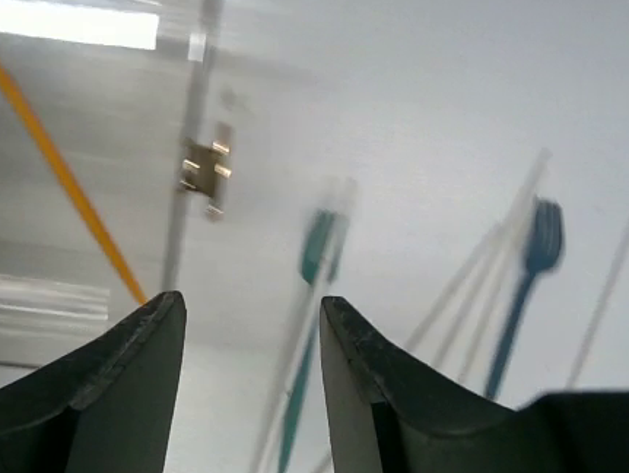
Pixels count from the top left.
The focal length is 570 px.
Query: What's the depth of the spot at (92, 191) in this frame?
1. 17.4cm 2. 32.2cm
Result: 2. 32.2cm
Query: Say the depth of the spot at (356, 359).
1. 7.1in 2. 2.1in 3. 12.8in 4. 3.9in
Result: 4. 3.9in
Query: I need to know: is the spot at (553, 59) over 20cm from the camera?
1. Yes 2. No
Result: 1. Yes
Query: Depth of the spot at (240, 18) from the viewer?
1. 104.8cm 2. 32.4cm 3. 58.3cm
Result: 2. 32.4cm
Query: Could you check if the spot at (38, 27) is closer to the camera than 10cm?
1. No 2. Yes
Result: 1. No
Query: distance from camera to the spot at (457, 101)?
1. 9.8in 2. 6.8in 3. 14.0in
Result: 3. 14.0in
